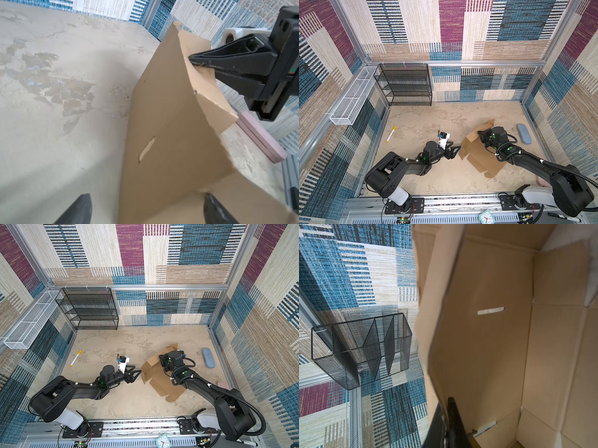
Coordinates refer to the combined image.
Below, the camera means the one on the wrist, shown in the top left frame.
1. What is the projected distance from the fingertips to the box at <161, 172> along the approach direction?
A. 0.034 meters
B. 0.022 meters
A
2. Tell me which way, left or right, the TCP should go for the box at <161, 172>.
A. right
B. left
A
